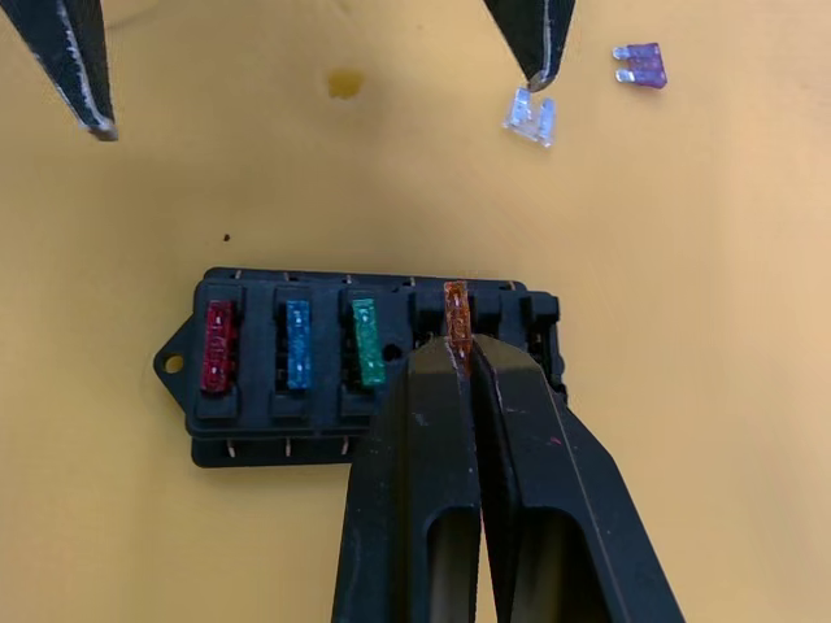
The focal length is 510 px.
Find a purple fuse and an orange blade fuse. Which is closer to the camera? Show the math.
Purple fuse: pixel (642, 64), depth ≈ 19.5 cm
Orange blade fuse: pixel (456, 308), depth ≈ 10.6 cm
Comparison: 10.6 < 19.5
Closer: orange blade fuse
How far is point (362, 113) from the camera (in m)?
0.162
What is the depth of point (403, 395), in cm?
7.3
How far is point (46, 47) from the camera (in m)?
0.073
